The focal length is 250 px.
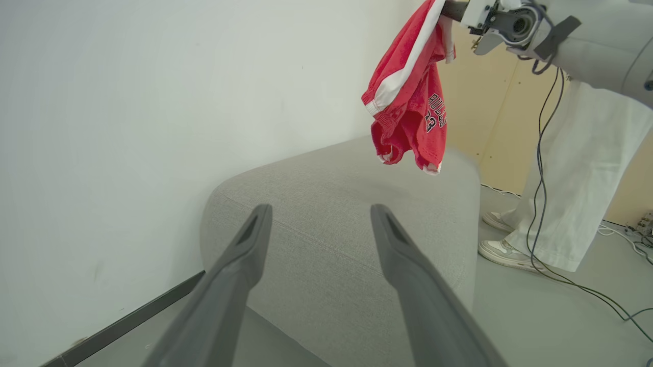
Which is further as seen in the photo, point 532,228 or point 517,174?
point 517,174

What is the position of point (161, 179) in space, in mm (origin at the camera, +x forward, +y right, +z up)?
(474, -318, 32)

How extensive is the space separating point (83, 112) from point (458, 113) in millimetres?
1873

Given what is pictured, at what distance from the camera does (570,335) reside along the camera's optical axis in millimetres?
639

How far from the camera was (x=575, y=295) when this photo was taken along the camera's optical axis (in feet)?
2.617

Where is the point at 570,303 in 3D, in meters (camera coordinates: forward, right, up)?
(0.762, 0.790, -0.350)

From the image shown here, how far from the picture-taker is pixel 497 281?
2.719 ft

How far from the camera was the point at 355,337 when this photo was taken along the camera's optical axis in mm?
366

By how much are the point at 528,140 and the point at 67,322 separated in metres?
2.148

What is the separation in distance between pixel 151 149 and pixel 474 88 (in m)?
1.844

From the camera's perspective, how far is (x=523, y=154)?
154.7 centimetres

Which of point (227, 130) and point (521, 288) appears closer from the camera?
point (227, 130)

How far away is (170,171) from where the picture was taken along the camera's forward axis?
1.578 feet

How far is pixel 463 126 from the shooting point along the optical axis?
1.681 metres

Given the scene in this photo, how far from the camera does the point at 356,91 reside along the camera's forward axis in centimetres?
94.1

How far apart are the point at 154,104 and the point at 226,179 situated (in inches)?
8.83

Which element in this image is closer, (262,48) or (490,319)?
(262,48)
